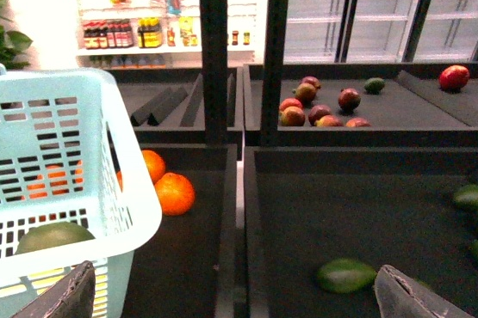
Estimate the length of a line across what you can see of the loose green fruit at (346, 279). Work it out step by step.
Physical size ≈ 5.9 cm
Edge pixels: (346, 258), (346, 293)
Apparent size = 293 - 258 = 35 px
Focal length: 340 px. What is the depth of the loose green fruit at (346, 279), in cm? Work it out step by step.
Depth = focal length * physical size / apparent size = 340 * 5.9 / 35 = 57.3 cm
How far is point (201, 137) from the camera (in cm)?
77.9
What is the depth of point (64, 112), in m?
0.53
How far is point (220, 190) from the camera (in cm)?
74.0
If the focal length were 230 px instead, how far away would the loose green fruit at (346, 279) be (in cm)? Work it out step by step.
Depth = focal length * physical size / apparent size = 230 * 5.9 / 35 = 38.8 cm
